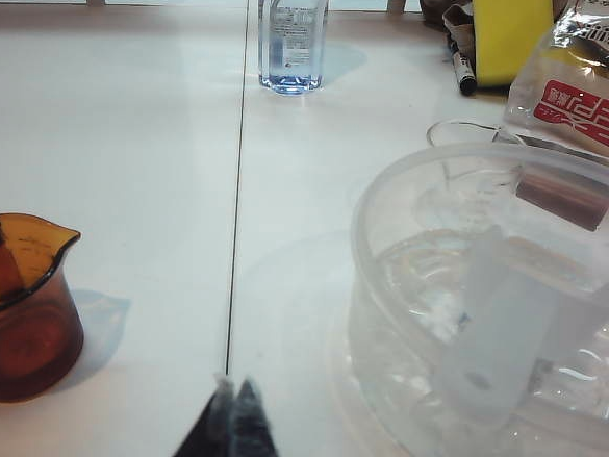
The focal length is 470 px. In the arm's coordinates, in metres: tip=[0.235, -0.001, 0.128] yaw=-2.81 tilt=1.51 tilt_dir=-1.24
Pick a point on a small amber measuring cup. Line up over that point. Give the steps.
Small amber measuring cup: pixel (8, 306)
Going straight down, the gripper lands: below the image
Error right in the image ≈ -0.088 m
Error up in the image ≈ 0.058 m
Image right, in the arm's axes = (cos(yaw), sin(yaw)) = (cos(-2.81), sin(-2.81)) = (-0.946, -0.326)
Image up, in the arm's axes = (-sin(yaw), cos(yaw)) = (0.326, -0.946)
Move = error right × image right + error up × image up = -0.088 × (-0.946, -0.326) + 0.058 × (0.326, -0.946) = (0.102, -0.026) m
Target = tip + move = (0.235, -0.001) + (0.102, -0.026) = (0.337, -0.027) m
Length of the move = √(0.102² + (-0.026)²) = 0.105 m
Lined up before the move (within 0.02 m)? 0.105 ≥ 0.02, so no
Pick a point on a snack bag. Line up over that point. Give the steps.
Snack bag: pixel (573, 82)
Going straight down, the gripper lands: below the image
Error right in the image ≈ 0.208 m
Error up in the image ≈ 0.270 m
Image right, in the arm's axes = (cos(yaw), sin(yaw)) = (cos(-2.81), sin(-2.81)) = (-0.946, -0.326)
Image up, in the arm's axes = (-sin(yaw), cos(yaw)) = (0.326, -0.946)
Move = error right × image right + error up × image up = 0.208 × (-0.946, -0.326) + 0.270 × (0.326, -0.946) = (-0.109, -0.323) m
Target = tip + move = (0.235, -0.001) + (-0.109, -0.323) = (0.126, -0.324) m
Length of the move = √((-0.109)² + (-0.323)²) = 0.341 m
Lined up before the move (within 0.02 m)? 0.341 ≥ 0.02, so no
